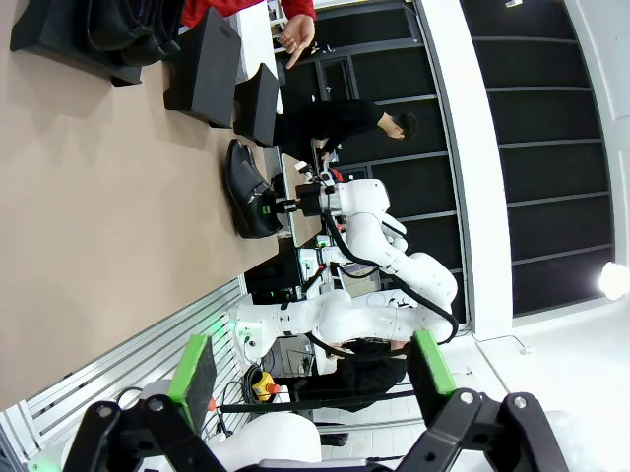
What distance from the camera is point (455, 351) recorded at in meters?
4.172

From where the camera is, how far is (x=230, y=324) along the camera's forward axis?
1117 mm

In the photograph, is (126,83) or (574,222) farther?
(574,222)

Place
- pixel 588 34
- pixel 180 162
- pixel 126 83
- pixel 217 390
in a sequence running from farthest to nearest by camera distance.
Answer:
pixel 588 34
pixel 217 390
pixel 180 162
pixel 126 83

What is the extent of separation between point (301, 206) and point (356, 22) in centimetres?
503.0

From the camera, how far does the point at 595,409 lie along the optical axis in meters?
2.263

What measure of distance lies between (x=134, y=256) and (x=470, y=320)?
4908 mm

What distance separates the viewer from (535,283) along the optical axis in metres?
4.328

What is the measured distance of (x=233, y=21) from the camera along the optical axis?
1186 mm

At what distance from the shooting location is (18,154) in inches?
11.67

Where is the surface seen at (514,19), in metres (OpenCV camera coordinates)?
(2.878, -3.206, 3.852)

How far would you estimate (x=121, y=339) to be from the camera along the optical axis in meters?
0.450

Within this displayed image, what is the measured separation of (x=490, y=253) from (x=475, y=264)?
0.250 meters

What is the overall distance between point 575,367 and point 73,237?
4341 millimetres

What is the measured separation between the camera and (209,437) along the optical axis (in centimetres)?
83.3

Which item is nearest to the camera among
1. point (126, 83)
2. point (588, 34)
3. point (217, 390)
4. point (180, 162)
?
point (126, 83)

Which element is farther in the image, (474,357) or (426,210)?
(426,210)

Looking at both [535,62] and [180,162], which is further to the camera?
[535,62]

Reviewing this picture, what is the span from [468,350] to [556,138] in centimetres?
313.4

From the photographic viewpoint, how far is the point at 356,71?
487.6cm

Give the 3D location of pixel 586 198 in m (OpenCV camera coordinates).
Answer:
(3.839, -0.613, 3.992)

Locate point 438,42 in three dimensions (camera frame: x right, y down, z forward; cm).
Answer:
(170.9, -274.2, 419.4)

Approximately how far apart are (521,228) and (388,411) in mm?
2971
